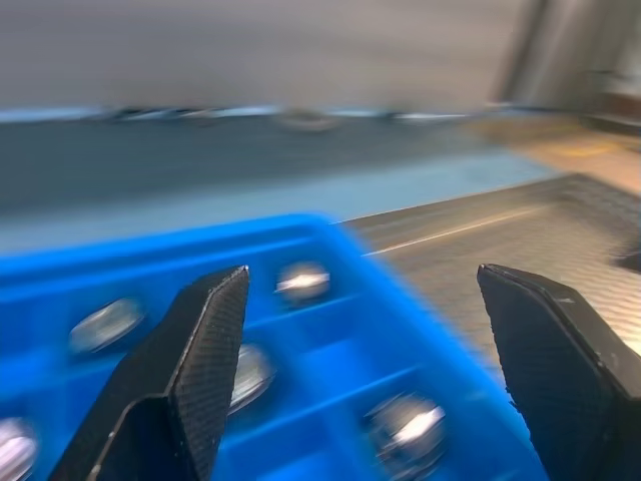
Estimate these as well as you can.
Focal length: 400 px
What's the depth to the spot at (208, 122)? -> 0.570 metres
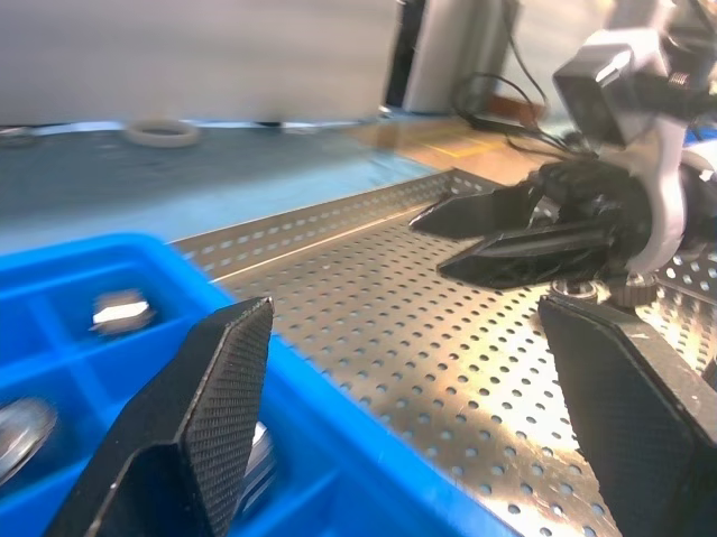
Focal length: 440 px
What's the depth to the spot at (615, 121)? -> 0.199 metres
